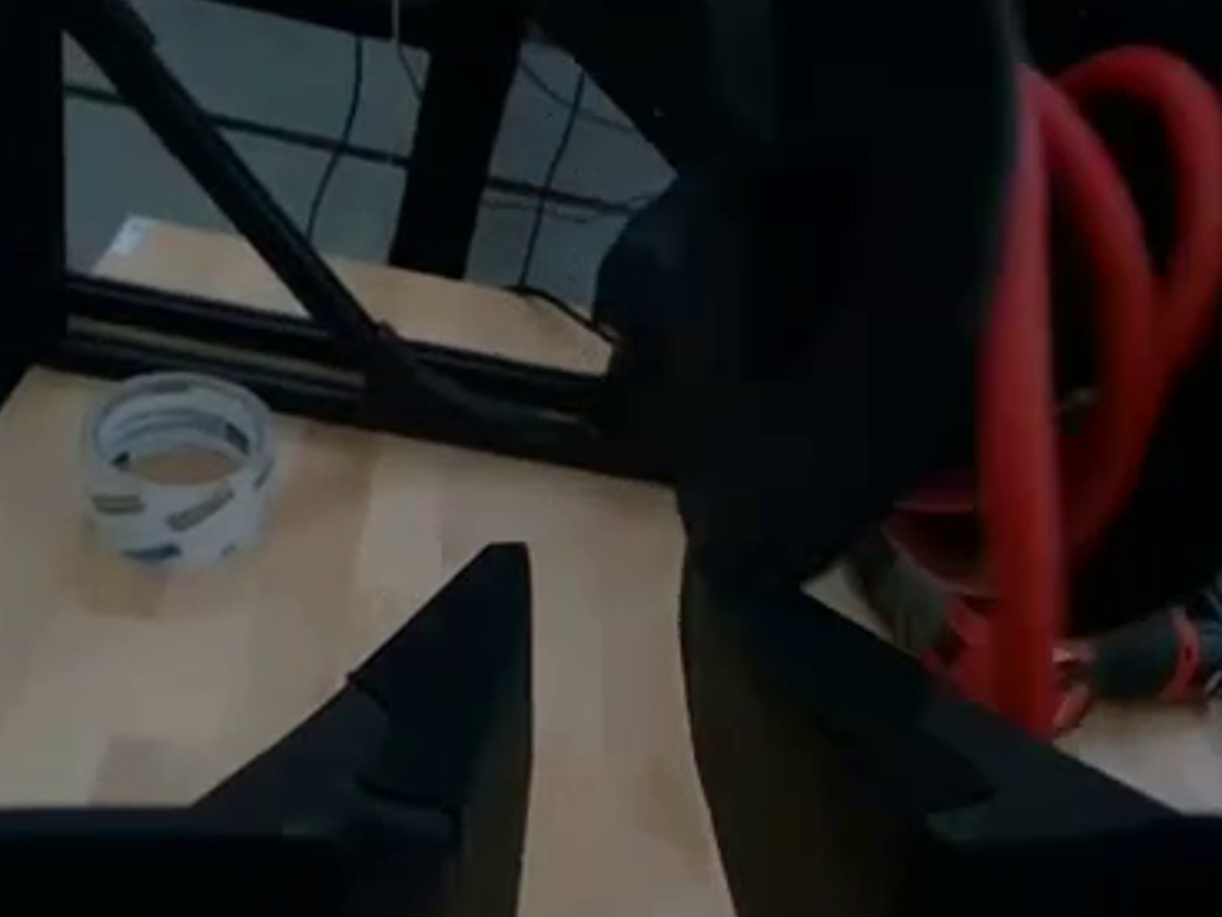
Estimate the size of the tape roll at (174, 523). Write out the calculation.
Physical size ≈ 8.8 cm
Edge pixels: (84, 470), (273, 470)
Size in pixels = 273 - 84 = 189 px
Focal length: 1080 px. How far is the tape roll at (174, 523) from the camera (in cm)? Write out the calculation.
Depth = focal length · physical size / size in pixels = 1080 · 8.8 / 189 = 50.3 cm
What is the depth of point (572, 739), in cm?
49.8
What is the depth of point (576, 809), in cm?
46.9
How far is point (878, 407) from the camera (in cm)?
9.0
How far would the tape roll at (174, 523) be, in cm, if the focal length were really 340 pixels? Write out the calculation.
Depth = focal length · physical size / size in pixels = 340 · 8.8 / 189 = 15.8 cm
